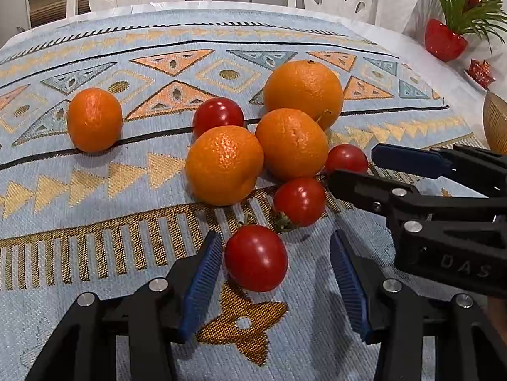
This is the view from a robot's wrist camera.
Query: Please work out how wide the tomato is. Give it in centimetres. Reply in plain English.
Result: Just about 3.0 cm.
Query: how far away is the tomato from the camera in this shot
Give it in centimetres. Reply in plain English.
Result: Somewhere near 10.1 cm.
